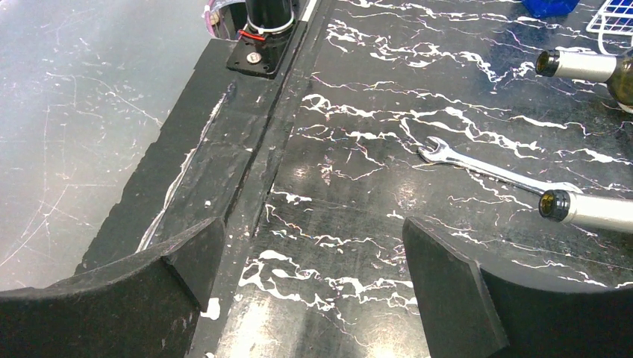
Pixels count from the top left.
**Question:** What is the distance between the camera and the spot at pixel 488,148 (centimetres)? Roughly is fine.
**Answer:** Around 37 centimetres.

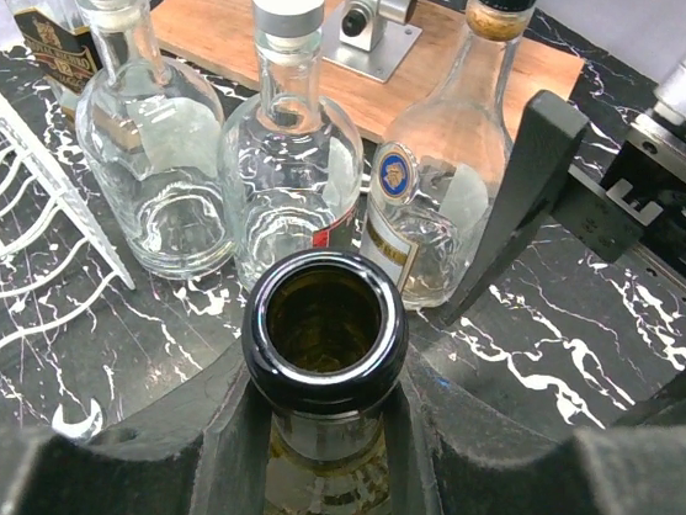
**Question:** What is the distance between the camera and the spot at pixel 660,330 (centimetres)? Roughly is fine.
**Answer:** Around 43 centimetres.

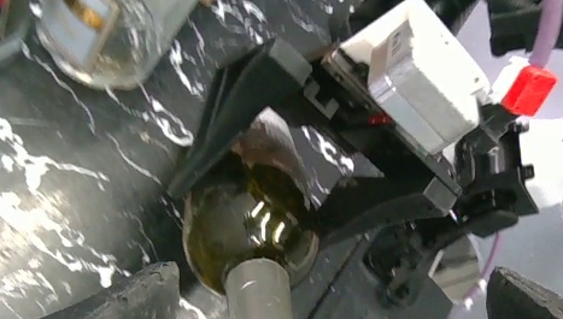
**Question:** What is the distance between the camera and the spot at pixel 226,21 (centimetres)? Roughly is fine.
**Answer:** Around 53 centimetres.

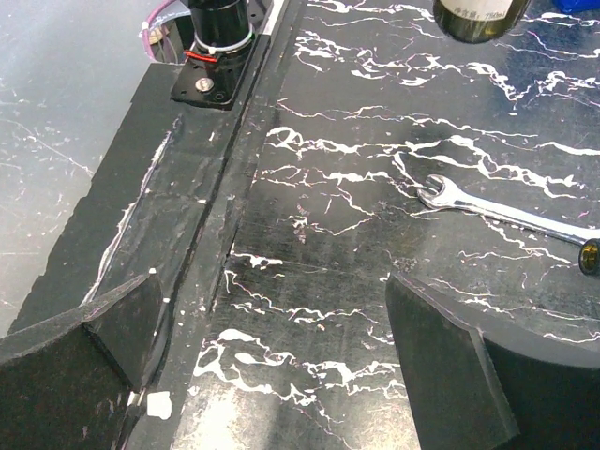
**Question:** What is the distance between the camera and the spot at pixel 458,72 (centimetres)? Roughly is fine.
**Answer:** Around 44 centimetres.

